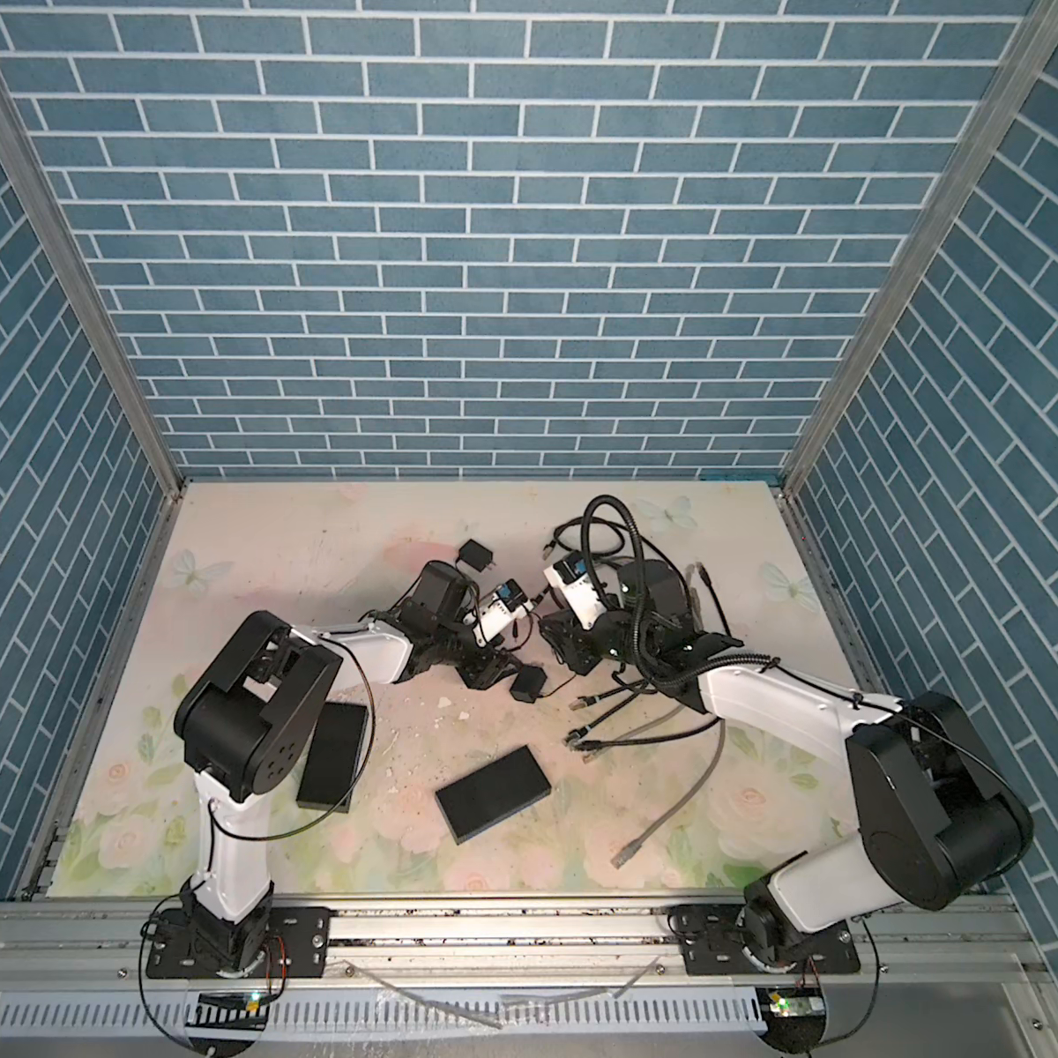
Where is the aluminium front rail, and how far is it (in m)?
(520, 943), 0.761 m
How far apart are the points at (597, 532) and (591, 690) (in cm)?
31.0
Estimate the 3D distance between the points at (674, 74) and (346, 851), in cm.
102.8
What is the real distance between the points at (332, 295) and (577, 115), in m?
0.413
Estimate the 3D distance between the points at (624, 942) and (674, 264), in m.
0.904
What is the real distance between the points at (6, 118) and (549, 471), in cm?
95.0
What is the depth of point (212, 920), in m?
0.633
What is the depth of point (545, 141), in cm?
82.3
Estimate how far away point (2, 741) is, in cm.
80.3
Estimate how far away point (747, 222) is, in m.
0.909
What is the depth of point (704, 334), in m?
1.041
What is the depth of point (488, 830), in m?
0.833
